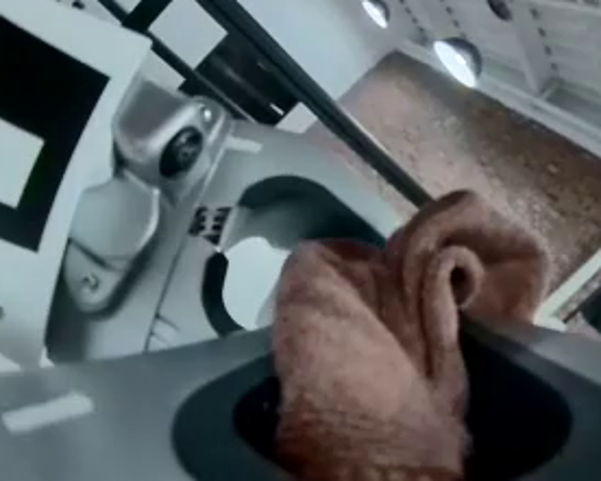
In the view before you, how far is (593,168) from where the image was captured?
215.4 cm

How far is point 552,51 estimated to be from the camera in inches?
92.03

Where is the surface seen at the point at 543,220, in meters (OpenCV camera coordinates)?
(2.128, -0.076, 2.423)

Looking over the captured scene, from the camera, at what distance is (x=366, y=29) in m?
5.15

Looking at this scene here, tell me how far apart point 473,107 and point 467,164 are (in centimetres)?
93.9

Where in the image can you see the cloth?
(371, 371)

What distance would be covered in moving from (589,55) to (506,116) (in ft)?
4.18

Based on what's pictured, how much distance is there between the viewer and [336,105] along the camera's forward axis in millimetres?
1003

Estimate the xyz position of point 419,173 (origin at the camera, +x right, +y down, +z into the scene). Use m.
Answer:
(1.451, -0.812, 3.841)

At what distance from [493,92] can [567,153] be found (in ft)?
4.93

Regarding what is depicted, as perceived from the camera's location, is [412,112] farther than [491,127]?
Yes

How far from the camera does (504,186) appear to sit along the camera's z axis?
2.86 m

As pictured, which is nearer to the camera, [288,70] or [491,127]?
[288,70]

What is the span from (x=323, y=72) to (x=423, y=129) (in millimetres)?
2632

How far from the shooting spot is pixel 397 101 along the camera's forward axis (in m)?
4.86

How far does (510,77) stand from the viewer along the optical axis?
3.24 meters

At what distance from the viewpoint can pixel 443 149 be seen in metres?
3.69
